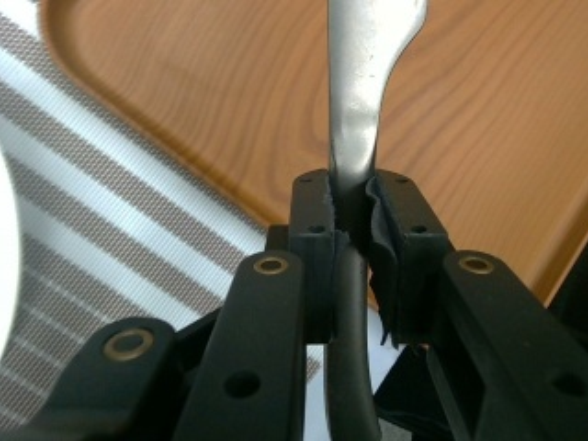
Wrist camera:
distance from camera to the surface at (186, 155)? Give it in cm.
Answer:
17.9
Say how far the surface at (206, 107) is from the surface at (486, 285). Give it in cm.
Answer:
14.9
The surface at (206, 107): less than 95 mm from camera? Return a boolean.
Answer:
False
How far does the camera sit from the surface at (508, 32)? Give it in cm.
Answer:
20.7
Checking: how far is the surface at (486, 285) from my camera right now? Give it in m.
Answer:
0.068
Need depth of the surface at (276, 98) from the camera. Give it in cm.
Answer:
18.7
